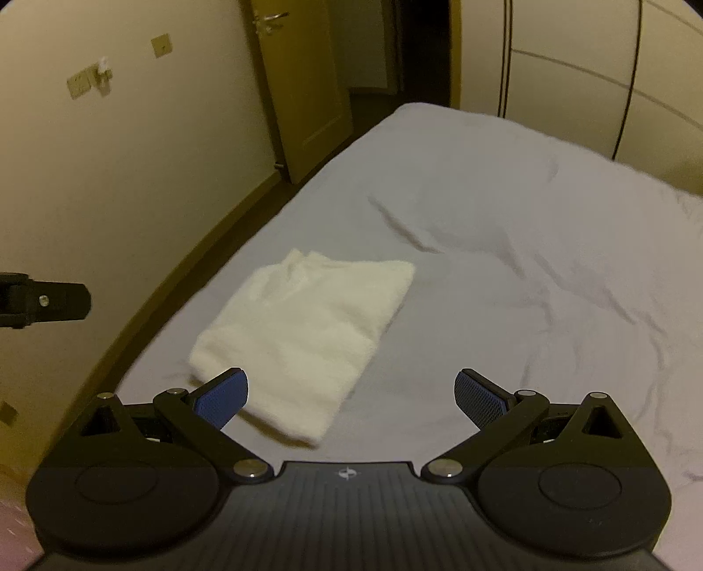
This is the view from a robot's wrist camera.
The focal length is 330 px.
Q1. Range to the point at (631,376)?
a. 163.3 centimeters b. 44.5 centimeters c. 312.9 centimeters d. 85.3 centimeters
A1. b.

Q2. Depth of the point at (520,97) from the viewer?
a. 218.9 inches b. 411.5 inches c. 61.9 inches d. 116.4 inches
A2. c.

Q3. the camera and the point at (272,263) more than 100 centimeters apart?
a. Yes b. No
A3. b.

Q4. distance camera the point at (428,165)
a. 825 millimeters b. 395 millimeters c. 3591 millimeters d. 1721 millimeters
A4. a.

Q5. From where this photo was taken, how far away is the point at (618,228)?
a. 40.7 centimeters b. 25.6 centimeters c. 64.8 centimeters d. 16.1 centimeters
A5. c.

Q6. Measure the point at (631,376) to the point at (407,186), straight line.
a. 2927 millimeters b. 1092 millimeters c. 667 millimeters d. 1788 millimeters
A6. c.

